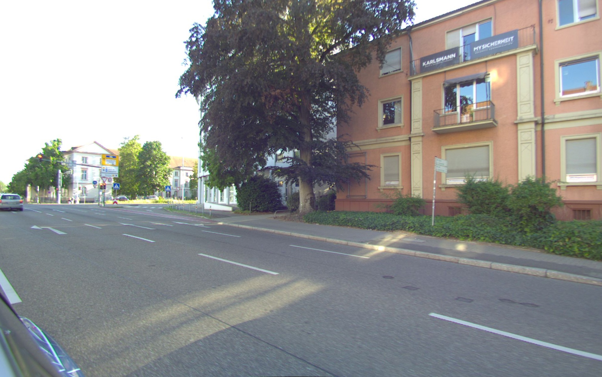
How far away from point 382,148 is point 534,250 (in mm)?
11486

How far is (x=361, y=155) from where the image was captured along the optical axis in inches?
809

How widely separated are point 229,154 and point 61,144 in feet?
264

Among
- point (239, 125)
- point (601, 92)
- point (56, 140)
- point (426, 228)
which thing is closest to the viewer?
point (426, 228)

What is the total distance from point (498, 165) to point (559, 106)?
3.39 metres

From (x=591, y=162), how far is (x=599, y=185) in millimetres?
1015

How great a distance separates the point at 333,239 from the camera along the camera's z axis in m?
11.6

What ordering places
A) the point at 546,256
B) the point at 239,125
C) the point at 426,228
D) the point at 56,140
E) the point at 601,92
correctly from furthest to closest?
the point at 56,140 → the point at 239,125 → the point at 601,92 → the point at 426,228 → the point at 546,256

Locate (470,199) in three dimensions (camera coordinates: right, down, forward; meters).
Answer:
(7.04, 0.48, 12.65)

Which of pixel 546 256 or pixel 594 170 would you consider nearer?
pixel 546 256

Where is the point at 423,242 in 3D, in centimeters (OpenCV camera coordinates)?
(439, 184, 1084)

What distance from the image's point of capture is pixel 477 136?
15.6 meters

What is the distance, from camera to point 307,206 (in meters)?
19.1

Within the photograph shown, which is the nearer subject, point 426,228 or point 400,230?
point 426,228

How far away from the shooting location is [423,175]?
1734 cm

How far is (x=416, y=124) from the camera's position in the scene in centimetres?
1757

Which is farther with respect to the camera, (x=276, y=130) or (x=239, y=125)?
(x=239, y=125)

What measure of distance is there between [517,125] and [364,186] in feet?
28.7

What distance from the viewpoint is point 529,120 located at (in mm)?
14084

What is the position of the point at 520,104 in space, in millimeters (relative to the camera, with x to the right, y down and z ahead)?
(10320, -3702, 14426)

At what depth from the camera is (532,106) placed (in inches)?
558

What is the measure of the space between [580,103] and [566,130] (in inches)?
46.5

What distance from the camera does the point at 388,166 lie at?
19547mm
